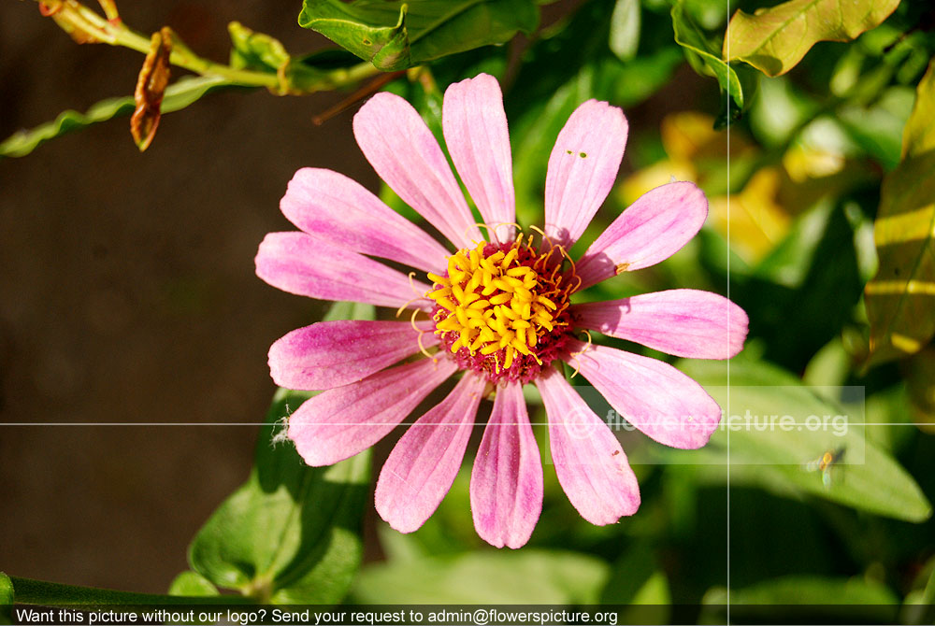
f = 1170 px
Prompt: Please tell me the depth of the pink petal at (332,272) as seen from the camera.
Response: 0.135 m

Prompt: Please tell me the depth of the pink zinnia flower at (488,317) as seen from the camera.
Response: 0.135 m

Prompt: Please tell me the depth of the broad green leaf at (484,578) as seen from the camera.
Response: 0.185 m

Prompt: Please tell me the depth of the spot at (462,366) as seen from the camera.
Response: 0.141 m

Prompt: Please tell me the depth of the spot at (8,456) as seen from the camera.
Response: 0.229 m

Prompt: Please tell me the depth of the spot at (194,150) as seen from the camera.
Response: 0.230 m

